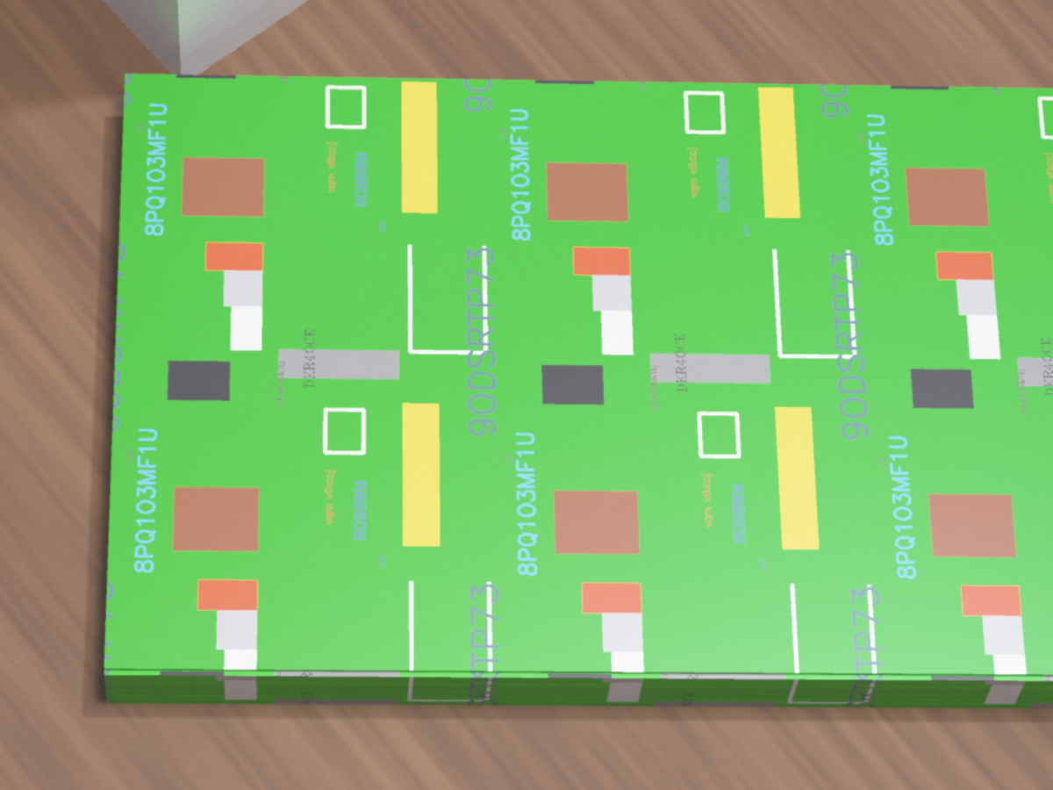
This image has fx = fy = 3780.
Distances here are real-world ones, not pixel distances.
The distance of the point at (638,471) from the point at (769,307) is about 5.0 cm.
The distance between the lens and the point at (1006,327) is 82.0 cm.
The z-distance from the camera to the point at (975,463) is 80.5 cm.
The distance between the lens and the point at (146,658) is 77.4 cm.
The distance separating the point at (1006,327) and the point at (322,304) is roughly 14.8 cm.
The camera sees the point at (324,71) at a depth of 85.8 cm.
